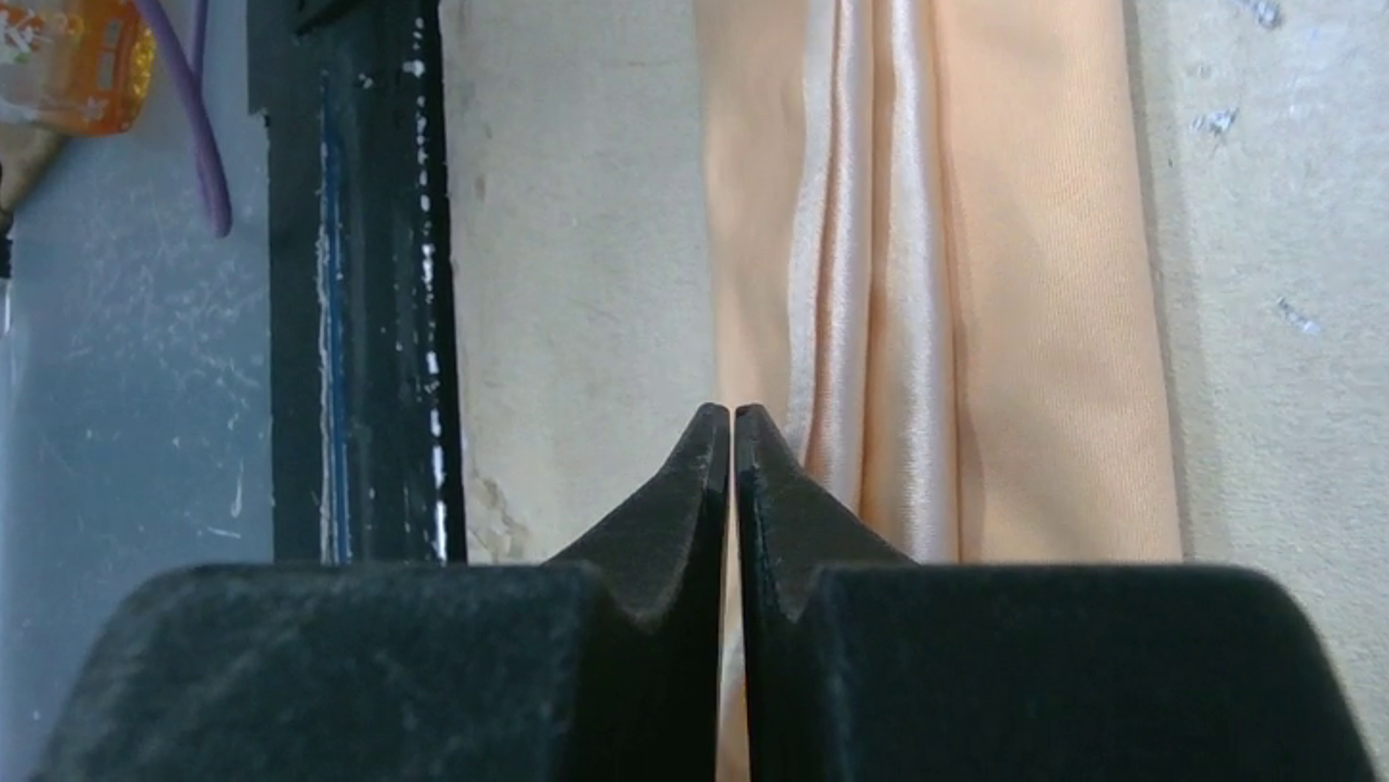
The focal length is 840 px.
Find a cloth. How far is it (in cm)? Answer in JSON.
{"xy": [935, 326], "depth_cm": 15.7}
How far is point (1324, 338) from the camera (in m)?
0.14
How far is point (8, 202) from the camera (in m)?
0.58
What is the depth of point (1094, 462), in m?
0.14
